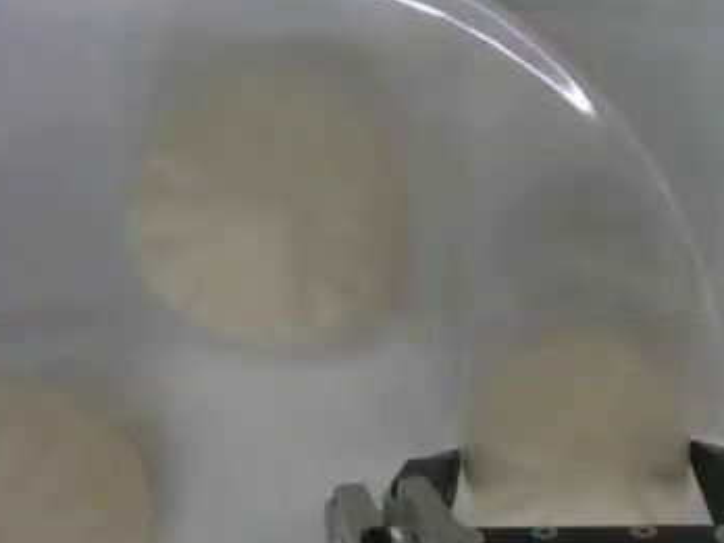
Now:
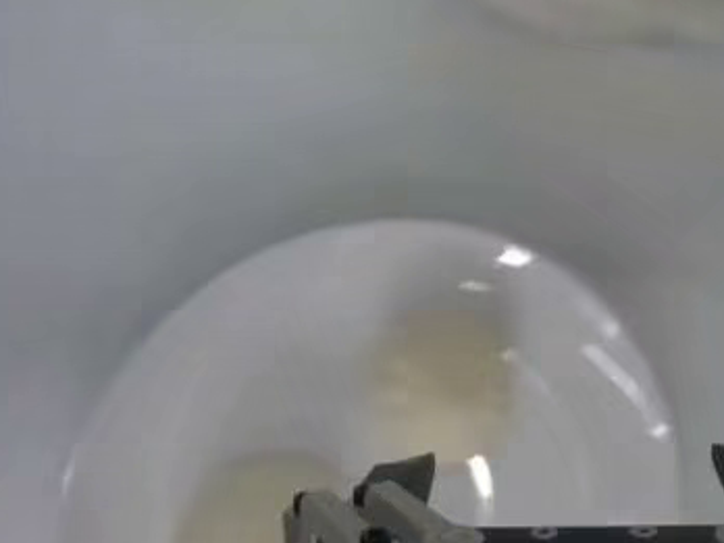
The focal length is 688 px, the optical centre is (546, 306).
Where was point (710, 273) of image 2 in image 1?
out of view
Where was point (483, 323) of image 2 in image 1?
[339, 74]
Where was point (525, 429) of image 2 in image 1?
[458, 255]
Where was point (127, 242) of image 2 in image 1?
out of view
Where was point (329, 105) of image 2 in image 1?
out of view
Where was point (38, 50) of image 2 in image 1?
out of view
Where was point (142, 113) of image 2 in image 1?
out of view
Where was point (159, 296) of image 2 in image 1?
out of view
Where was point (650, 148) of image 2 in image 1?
out of view
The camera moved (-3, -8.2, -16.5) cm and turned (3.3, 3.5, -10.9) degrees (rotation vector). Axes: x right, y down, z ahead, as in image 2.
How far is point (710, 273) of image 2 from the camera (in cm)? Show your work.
Same point in image 1: out of view, so can't triangulate
Estimated depth ~ 44.8 cm
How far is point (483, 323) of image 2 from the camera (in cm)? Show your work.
Same point in image 1: (339, 74)
Lens distortion: small
Without the rotation = (339, 74) rotated by (-3.3, -3.5, 10.9) degrees = (341, 75)
Shift in y = 75 - 323 = -248 px
Pixels from centre = 75 - 306 = -231 px
Depth = (focal length * move down - pixels from centre * move ahead) / shift = (688 * (-8.2) - (-231) * (-16.5)) / (-248) = (-5641.6 - 3811.5) / (-248) = -9453.1 / (-248) = 38.1 cm
